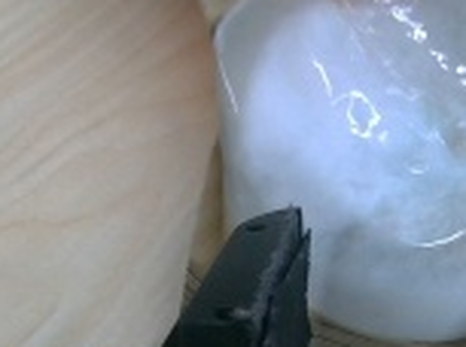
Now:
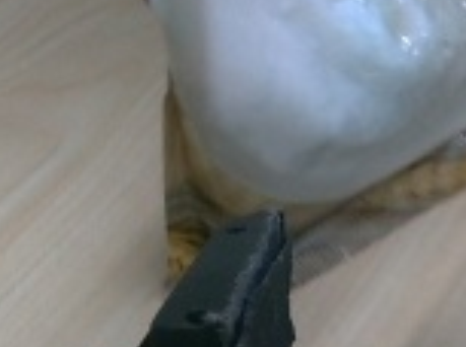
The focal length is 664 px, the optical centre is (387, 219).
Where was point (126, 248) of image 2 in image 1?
out of view
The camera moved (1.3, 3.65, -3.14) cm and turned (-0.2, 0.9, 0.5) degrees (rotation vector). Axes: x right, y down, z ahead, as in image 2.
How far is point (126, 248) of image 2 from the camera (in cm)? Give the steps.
In image 1: out of view, so can't triangulate
Depth ≈ 15.5 cm
